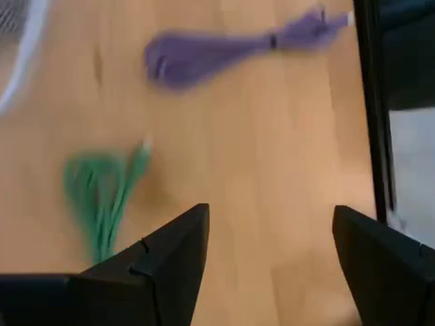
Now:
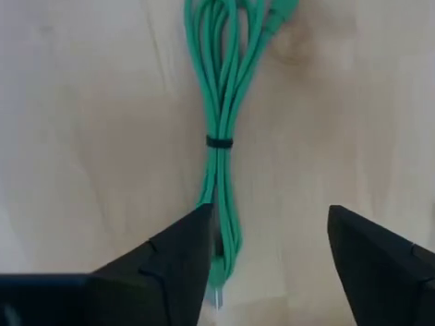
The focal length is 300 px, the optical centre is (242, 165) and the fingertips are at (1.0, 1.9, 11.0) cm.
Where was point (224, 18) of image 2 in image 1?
[96, 182]
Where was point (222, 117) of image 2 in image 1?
[102, 245]
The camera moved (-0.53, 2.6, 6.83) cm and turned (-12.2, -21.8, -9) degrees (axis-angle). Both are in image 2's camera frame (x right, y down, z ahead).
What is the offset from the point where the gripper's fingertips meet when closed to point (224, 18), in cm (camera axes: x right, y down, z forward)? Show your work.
Same point in image 1: (96, 182)
Lens distortion: small
Without the rotation = (96, 182) rotated by (12.2, 21.8, 9) degrees = (223, 106)
Parallax in y = 106 - 18 = 88 px
Pixels from centre = 106 - 165 = -59 px
Depth = (focal length · move down - pixels from centre · move ahead) / parallax = (300 · 2.6 - (-59) · 6.83) / 88 = (780 - (-402.97)) / 88 = 1182.97 / 88 = 13.4 cm
Right of the camera = (x - centre x) · depth / focal length = (224 - 242) · 13.4 / 300 = -0.8 cm
Down from the camera = (y - centre y) · depth / focal length = (18 - 165) · 13.4 / 300 = -6.6 cm
From the fingertips = (right, down, depth) - fingertips = (-0.8, -6.6, 13.4) - (1.0, 1.9, 11.0) = (-1.8, -8.5, 2.4) cm
Between the fingers? no
